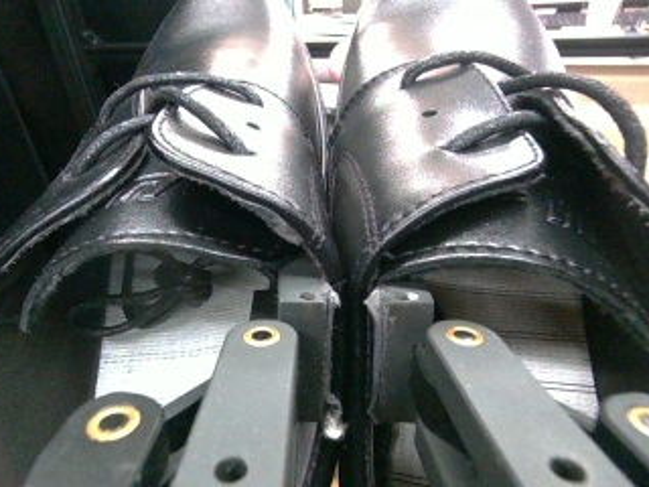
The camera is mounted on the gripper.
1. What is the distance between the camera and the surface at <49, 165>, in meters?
1.140 meters
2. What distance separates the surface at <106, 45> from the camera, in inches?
44.3 inches
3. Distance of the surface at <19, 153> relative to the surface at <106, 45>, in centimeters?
35.7 centimeters
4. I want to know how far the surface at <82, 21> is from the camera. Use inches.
42.9 inches
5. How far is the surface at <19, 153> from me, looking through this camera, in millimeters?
1047 millimeters
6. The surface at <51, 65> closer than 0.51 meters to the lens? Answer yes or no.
no
